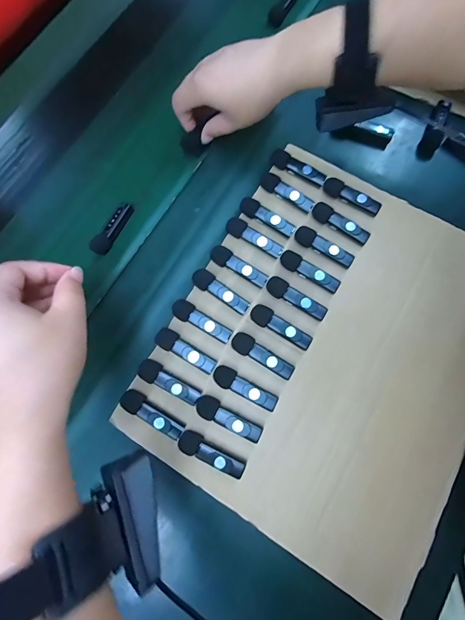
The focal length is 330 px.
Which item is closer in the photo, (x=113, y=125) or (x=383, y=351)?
(x=383, y=351)

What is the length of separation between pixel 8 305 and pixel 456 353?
0.39 metres

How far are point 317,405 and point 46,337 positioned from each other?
0.27m

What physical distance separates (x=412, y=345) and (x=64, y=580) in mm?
337

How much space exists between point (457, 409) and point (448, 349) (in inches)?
2.27

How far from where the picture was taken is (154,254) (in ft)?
1.22

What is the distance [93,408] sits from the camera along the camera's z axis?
1.076 ft

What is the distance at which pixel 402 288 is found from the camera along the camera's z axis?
0.35 meters

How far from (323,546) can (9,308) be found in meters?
0.31

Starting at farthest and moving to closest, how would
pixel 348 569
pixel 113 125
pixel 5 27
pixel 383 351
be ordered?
pixel 113 125
pixel 5 27
pixel 383 351
pixel 348 569

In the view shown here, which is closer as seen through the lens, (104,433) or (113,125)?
(104,433)

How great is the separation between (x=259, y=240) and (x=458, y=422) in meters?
0.27

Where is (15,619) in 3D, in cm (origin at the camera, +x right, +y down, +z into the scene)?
(-9.2, 13.0, 16.2)

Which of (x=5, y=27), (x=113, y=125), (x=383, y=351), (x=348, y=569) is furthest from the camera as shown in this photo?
(x=113, y=125)

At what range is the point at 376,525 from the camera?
31.3cm

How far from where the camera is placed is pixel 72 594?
0.570 ft

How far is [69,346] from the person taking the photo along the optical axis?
21.2 centimetres

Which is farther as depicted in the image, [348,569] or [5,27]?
[5,27]

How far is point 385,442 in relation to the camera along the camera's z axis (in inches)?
13.46

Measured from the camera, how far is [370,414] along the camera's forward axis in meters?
0.35

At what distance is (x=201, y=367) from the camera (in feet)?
1.06

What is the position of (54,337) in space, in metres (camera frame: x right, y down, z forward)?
(-0.107, 0.014, 0.208)

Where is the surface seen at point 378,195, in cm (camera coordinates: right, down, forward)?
(16.2, -12.8, 34.3)
